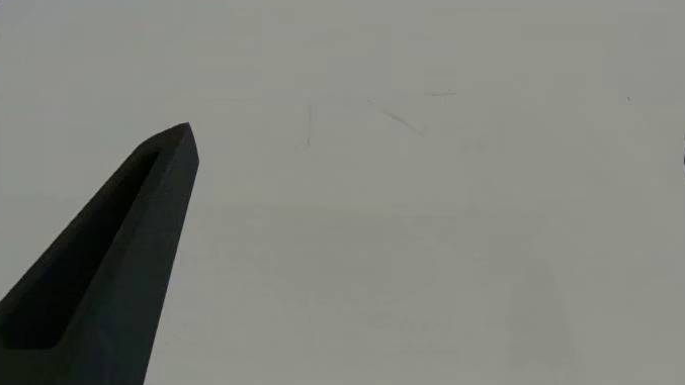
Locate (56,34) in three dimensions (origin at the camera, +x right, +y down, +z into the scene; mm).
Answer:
(-167, -93, 395)

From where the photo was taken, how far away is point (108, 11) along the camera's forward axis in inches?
16.40

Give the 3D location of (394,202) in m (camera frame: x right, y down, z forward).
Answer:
(0.023, 0.004, 0.289)

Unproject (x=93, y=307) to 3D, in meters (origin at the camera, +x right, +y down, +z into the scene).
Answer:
(-0.029, 0.014, 0.081)

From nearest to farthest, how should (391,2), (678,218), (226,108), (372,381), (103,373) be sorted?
1. (103,373)
2. (372,381)
3. (678,218)
4. (226,108)
5. (391,2)

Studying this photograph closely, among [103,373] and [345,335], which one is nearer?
[103,373]

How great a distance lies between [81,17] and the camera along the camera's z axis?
412 millimetres

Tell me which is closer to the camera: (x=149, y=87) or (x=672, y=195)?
(x=672, y=195)

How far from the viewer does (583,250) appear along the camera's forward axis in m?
0.27

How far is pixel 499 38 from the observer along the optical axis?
39.3 centimetres

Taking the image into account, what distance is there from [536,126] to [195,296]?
187 millimetres

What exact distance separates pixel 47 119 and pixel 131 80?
0.05 meters

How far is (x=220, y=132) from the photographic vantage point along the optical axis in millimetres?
325

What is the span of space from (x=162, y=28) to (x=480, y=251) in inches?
9.70

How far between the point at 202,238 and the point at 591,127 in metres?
0.20

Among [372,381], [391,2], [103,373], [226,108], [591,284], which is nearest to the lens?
[103,373]

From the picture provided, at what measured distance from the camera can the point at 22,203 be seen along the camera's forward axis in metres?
0.29

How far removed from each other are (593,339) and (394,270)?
0.261ft

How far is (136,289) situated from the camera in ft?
0.30

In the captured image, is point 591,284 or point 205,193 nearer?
point 591,284

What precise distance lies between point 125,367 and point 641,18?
1.386ft

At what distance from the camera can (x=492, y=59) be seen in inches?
14.84

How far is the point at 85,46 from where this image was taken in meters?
0.39
